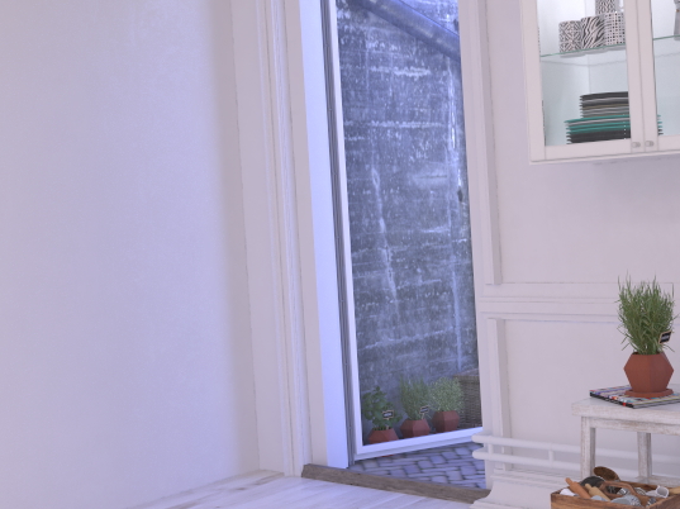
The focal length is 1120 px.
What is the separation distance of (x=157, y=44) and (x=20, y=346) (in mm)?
1343

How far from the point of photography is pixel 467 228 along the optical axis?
5149 mm

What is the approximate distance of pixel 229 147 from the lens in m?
4.94

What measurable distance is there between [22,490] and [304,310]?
4.38 feet

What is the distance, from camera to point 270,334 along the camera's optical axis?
16.2 ft

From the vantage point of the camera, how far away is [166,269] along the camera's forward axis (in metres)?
4.68

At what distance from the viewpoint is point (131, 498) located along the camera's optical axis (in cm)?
455

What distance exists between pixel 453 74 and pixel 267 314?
138cm

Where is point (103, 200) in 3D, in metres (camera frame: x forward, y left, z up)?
(4.47, 0.92, 0.21)

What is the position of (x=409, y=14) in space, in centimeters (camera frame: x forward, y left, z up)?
(502, -31, 108)

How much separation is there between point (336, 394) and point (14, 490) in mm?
1360

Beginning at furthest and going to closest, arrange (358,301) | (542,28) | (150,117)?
1. (358,301)
2. (150,117)
3. (542,28)

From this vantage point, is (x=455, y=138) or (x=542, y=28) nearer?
(x=542, y=28)

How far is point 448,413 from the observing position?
5.13 m

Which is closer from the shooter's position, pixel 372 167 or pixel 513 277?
pixel 513 277

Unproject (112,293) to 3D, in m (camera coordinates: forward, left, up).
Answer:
(4.49, 0.89, -0.15)

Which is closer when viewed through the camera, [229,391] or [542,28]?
[542,28]

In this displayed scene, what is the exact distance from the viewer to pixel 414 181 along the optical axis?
5044mm

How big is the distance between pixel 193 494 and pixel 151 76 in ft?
5.63

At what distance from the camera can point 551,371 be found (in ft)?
12.9

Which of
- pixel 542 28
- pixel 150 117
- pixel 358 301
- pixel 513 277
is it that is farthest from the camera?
pixel 358 301

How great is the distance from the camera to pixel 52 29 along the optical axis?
4313mm

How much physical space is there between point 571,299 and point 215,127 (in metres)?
1.83
